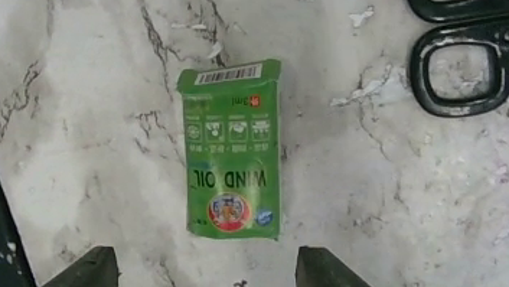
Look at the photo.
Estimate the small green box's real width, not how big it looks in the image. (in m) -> 0.031 m.
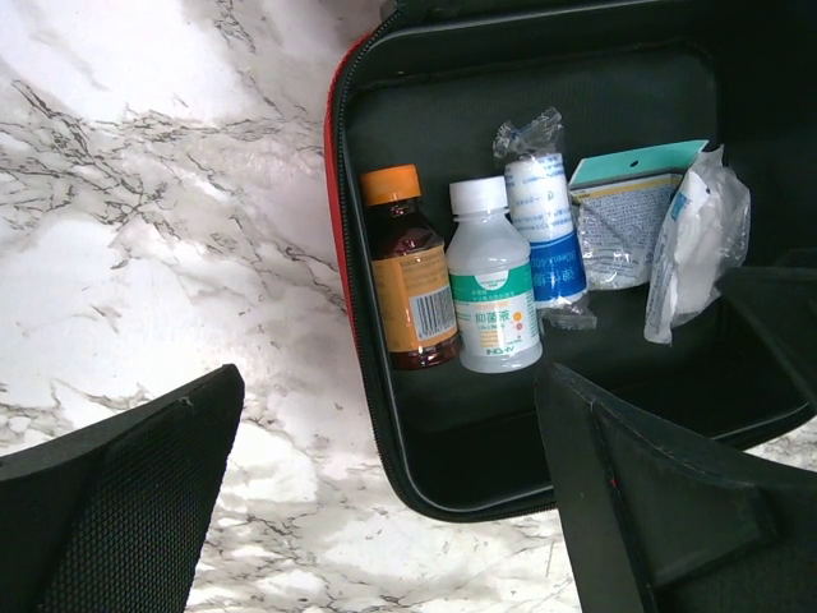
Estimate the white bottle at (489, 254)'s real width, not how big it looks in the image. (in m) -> 0.041 m.
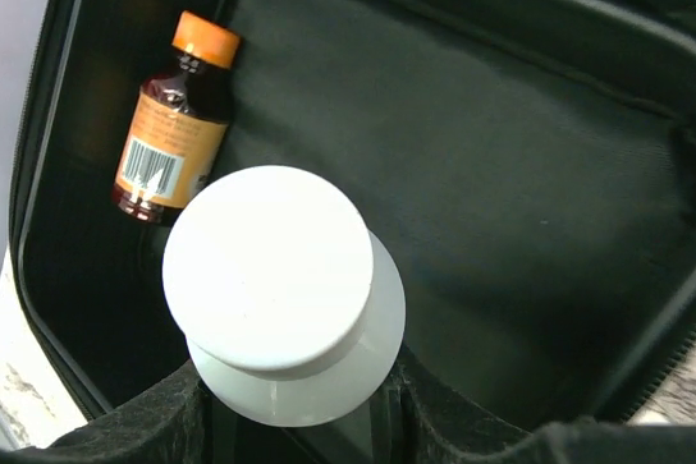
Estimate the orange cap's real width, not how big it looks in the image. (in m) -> 0.016 m.
